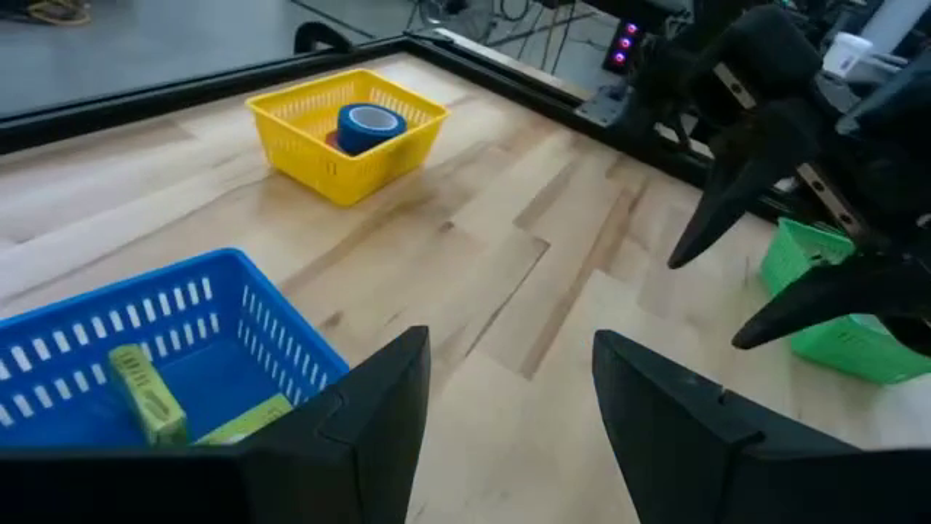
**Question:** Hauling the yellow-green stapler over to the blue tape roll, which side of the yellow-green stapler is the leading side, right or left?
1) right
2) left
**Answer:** 1

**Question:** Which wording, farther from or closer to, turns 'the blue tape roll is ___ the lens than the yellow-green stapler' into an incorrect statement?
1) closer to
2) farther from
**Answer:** 1

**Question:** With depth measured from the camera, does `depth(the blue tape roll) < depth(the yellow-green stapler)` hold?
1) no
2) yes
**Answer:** 1

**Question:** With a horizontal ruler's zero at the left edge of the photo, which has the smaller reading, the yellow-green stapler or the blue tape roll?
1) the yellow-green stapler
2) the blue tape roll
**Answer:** 1

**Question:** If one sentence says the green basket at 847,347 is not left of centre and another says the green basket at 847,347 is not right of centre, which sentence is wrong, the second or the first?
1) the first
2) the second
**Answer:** 2

